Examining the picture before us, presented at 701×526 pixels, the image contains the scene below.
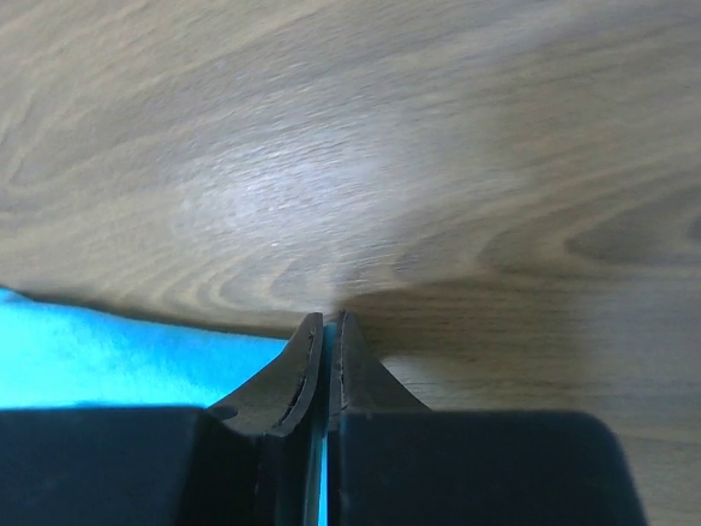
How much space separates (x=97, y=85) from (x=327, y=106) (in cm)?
9.2

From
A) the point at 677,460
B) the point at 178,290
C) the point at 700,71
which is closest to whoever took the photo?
the point at 700,71

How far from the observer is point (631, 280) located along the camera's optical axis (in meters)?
0.123

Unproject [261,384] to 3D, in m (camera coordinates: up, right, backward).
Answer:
(-0.023, -0.017, -0.088)

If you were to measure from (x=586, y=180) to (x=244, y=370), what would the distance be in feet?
0.403

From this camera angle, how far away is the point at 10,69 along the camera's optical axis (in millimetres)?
185

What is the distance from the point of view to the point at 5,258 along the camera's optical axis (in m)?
0.215

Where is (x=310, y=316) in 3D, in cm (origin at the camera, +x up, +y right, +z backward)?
(-1.5, -1.2, -13.8)

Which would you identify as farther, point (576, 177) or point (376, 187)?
point (376, 187)

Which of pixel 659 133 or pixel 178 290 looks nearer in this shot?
pixel 659 133

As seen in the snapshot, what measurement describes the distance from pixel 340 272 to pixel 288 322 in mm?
28

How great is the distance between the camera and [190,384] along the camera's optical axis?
17.4 centimetres

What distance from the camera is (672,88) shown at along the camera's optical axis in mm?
109

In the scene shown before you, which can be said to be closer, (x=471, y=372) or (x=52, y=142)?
(x=471, y=372)

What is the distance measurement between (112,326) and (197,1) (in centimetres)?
12.4

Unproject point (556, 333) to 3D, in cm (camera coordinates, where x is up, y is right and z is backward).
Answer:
(-2.0, 5.8, -13.3)

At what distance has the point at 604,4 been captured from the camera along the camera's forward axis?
11.0 cm

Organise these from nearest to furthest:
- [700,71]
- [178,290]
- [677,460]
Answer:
[700,71], [677,460], [178,290]

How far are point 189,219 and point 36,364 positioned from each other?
4.24 inches

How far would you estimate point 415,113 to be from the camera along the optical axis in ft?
0.434

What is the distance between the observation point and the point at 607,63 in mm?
113

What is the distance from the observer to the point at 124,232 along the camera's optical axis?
0.602 ft

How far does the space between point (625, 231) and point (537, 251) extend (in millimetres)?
22
